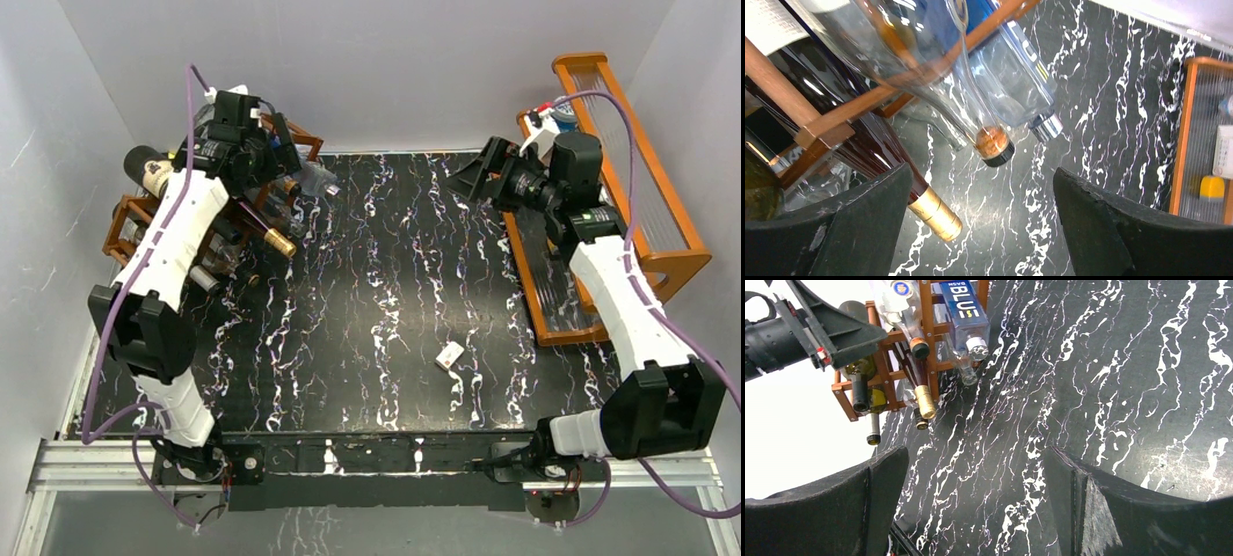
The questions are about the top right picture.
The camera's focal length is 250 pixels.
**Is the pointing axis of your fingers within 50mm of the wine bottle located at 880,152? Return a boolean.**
False

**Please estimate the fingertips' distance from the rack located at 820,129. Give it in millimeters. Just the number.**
92

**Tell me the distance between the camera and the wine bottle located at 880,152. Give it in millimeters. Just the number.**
222

